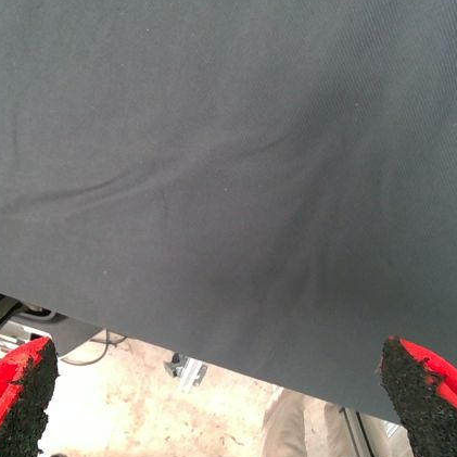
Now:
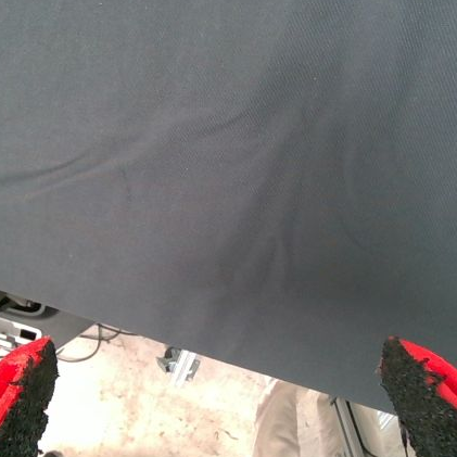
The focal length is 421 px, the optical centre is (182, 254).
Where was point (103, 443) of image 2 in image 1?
[109, 447]
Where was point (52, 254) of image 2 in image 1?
[87, 270]
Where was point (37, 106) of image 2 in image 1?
[80, 128]
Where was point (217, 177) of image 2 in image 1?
[255, 198]
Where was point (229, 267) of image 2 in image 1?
[262, 285]
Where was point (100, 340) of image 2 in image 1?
[108, 344]
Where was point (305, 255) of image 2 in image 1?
[338, 275]
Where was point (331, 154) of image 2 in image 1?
[369, 178]
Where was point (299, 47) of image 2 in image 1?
[341, 74]
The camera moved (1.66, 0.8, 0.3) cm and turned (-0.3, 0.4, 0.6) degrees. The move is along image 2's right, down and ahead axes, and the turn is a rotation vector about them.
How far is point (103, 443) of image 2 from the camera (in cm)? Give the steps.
In image 1: (109, 447)
Lens distortion: small
Without the rotation = (109, 447) rotated by (0.3, -0.4, -0.6) degrees = (108, 445)
Parallax in x = 108 - 103 = 5 px, too small to triangulate
Estimated depth ≈ 168.9 cm
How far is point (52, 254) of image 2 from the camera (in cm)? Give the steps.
In image 1: (87, 270)
Lens distortion: small
Without the rotation = (87, 270) rotated by (0.3, -0.4, -0.6) degrees = (84, 269)
Parallax in x = 84 - 52 = 32 px
Pixels from centre = 84 - 182 = -98 px
Depth = (focal length * move right - pixels from centre * move ahead) / parallax = (421 * 1.66 - (-98) * 0.3) / 32 = (698.86 - (-29.4)) / 32 = 728.26 / 32 = 22.8 cm
